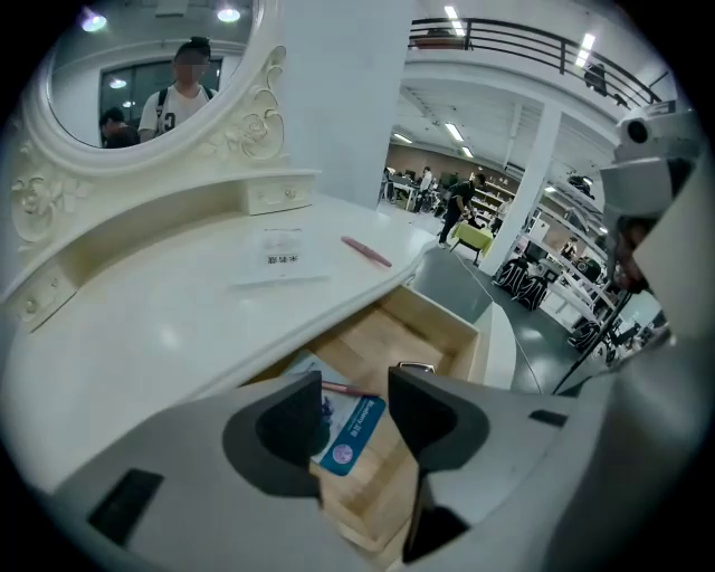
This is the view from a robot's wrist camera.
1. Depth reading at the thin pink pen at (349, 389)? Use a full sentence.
Seen from the camera, the thin pink pen at (349, 389) lies at a depth of 22cm.
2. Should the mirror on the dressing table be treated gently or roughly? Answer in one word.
Gently
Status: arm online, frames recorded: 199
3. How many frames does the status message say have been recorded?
199 frames
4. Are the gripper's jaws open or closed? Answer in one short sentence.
The gripper's jaws are open.
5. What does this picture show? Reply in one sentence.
A robot gripper is held over an open wooden drawer of a white dressing table, with a large workspace in the background.
